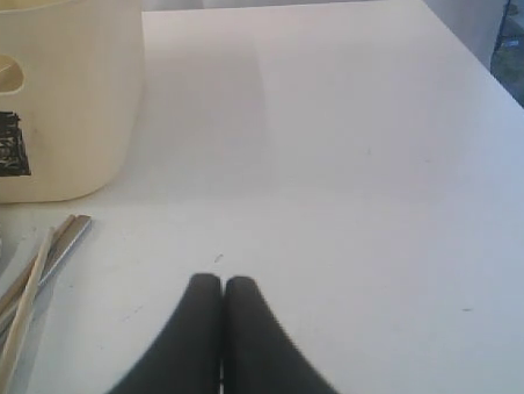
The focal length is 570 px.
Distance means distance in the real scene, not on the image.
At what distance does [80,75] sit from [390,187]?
0.21m

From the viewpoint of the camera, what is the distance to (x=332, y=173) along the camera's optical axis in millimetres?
407

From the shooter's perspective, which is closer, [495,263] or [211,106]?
[495,263]

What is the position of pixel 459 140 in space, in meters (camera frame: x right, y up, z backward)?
(0.147, 0.043, -0.438)

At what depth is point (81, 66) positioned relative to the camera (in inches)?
12.78

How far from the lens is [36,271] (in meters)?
0.32

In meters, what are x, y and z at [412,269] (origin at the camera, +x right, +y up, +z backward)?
(0.085, -0.041, -0.336)

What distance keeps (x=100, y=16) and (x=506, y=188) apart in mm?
282

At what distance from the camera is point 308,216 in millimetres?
372

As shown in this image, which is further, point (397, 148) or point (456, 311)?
point (397, 148)

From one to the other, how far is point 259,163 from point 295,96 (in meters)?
0.10

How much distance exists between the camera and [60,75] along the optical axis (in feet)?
1.05

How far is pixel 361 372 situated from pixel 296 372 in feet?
0.71

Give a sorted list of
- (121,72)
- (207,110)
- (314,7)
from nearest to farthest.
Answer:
(121,72)
(207,110)
(314,7)

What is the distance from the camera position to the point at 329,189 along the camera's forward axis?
39.3 cm

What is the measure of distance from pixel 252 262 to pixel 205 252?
29 mm

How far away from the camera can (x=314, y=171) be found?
410 mm

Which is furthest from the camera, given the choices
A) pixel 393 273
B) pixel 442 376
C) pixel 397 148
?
pixel 397 148

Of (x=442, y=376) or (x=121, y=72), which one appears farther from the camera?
(x=121, y=72)

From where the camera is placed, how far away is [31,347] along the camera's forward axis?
29.4 cm

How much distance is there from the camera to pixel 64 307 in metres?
0.31

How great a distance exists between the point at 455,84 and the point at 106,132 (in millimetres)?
307

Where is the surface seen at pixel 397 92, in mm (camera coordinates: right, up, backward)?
(116, 90, -498)
